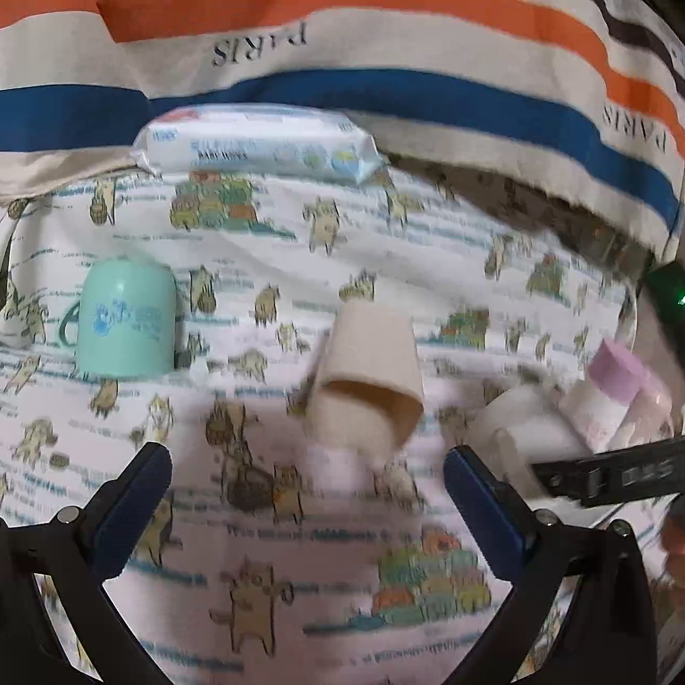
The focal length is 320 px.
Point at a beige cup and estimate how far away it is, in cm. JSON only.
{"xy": [366, 400], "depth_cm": 24.2}
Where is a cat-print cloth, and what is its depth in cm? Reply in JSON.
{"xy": [267, 565], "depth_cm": 14.1}
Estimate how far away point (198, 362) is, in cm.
26.8
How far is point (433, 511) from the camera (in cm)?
18.0
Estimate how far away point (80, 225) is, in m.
0.228
